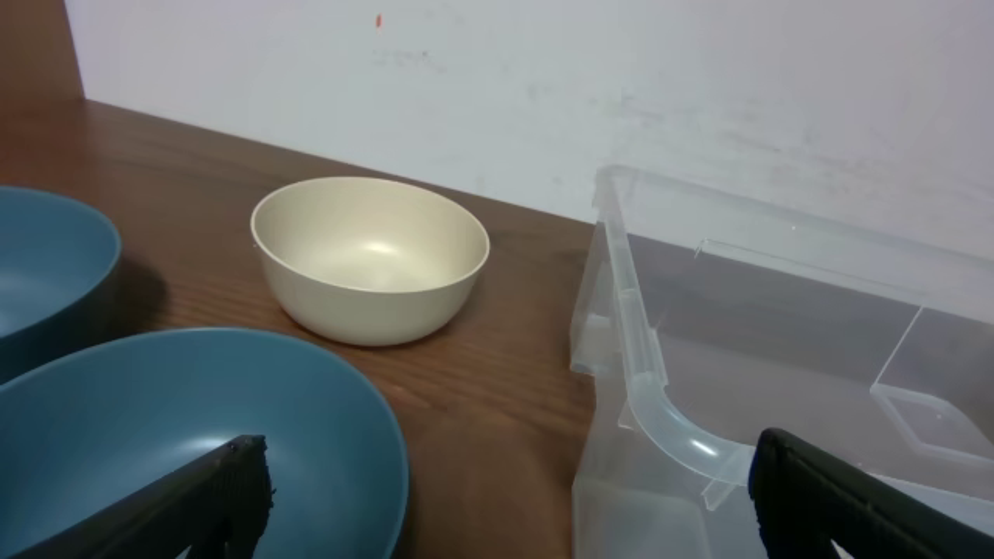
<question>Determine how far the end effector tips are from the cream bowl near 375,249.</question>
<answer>Looks like 36.5 cm.</answer>
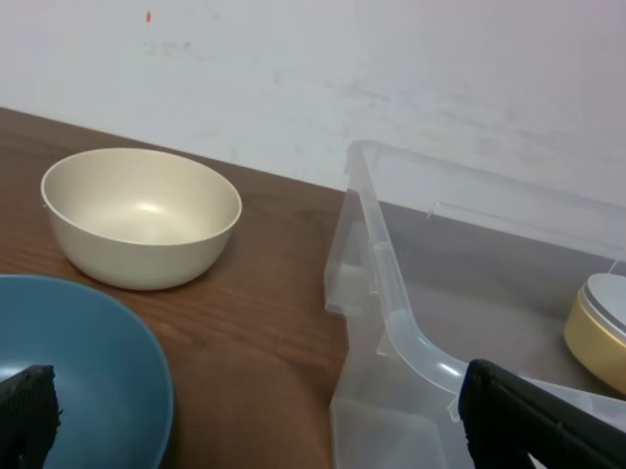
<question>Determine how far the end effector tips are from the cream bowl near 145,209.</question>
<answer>Looks like 36.5 cm.</answer>
